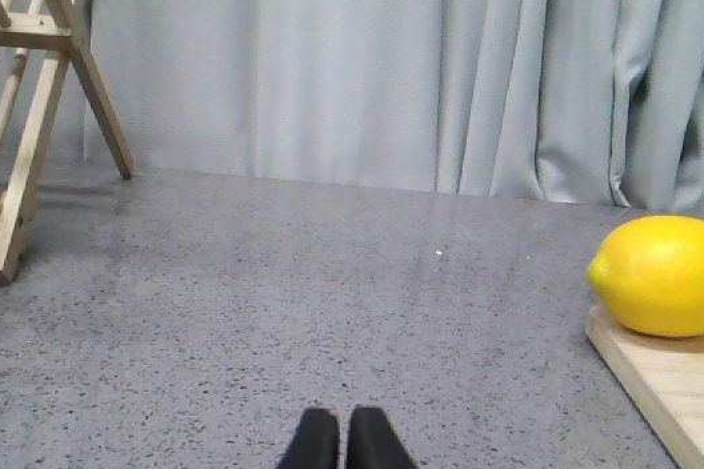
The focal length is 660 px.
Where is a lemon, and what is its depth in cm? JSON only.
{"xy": [674, 275], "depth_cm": 32.7}
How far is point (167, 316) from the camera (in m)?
0.38
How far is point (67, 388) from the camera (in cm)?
30.5
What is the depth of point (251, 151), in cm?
70.5
